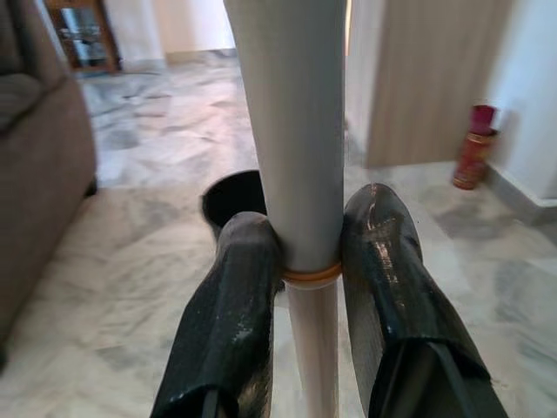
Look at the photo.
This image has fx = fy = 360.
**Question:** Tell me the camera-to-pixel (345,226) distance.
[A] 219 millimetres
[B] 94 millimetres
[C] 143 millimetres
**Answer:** [B]

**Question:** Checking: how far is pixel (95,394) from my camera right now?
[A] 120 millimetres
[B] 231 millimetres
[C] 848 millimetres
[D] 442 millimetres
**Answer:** [C]

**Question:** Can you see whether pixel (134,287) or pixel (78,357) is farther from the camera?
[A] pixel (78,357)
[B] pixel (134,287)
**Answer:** [B]

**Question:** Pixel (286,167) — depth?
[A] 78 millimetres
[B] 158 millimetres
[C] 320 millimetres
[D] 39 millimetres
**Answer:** [A]

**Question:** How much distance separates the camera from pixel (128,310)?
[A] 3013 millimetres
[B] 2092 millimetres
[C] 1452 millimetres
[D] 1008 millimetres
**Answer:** [D]

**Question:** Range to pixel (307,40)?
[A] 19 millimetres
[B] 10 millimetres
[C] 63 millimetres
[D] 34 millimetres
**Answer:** [C]

